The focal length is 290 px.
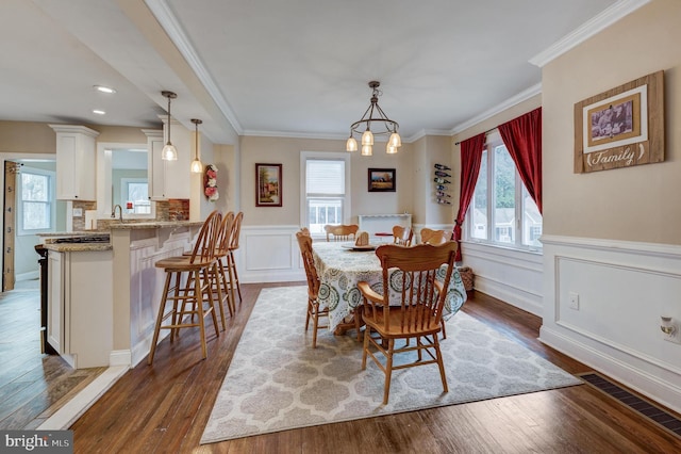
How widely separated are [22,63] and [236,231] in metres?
2.43

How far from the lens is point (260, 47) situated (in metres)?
2.40

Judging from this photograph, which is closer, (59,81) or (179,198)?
(59,81)

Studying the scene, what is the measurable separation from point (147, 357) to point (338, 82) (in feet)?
10.1

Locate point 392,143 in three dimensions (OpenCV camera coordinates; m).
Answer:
(0.49, -0.79, 2.71)

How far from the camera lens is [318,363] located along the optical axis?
2189 millimetres

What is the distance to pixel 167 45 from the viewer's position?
2.10 m

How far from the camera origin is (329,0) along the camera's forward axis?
1866 millimetres

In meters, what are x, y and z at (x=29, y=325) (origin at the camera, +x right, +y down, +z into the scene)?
(-3.22, 1.02, 2.96)

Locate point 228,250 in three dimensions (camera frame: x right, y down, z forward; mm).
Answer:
(-1250, 267, 3184)

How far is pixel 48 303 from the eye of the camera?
229 cm

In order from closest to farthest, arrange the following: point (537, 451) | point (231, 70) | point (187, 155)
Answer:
1. point (537, 451)
2. point (231, 70)
3. point (187, 155)

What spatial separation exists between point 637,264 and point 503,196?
2.06 meters

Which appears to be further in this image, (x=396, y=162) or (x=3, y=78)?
(x=396, y=162)

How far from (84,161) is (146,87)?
265 cm

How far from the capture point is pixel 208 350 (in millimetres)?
2430

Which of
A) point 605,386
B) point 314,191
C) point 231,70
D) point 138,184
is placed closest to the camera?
point 605,386

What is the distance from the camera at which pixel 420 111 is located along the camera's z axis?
3.91 meters

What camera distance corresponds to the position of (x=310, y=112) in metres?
3.92

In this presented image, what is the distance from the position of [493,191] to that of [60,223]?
824cm

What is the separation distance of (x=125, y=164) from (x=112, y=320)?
6702 millimetres

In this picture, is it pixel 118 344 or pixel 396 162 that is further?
pixel 396 162

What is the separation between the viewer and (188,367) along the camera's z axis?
2162 mm
